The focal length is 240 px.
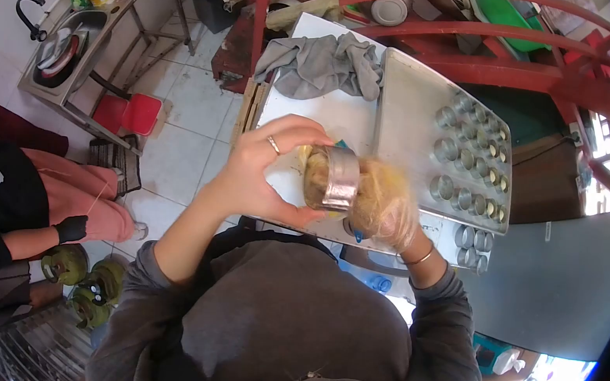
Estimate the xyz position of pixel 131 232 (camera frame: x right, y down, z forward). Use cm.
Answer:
(-88.9, 24.4, 99.3)

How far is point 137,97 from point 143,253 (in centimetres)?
112.7

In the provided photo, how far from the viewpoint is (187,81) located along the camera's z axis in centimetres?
119.4

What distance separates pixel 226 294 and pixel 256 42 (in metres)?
0.877

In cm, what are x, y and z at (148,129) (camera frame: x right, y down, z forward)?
(-78.1, -29.3, 98.9)

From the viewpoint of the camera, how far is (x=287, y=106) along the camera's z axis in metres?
0.472

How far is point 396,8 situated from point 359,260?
2.288 feet

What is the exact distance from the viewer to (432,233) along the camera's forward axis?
1.788 feet

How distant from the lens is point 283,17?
653 millimetres

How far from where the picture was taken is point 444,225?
0.554 m

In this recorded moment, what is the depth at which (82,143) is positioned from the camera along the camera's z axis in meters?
0.898

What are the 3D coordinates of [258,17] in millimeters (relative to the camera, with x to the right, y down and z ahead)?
(-149, -600, 666)

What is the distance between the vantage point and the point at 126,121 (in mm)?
949

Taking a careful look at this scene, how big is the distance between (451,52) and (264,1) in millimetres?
723

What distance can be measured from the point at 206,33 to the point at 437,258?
1681 mm

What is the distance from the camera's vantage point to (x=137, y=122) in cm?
96.5

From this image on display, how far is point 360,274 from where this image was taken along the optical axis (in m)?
0.887

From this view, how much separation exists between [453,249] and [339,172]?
0.562m
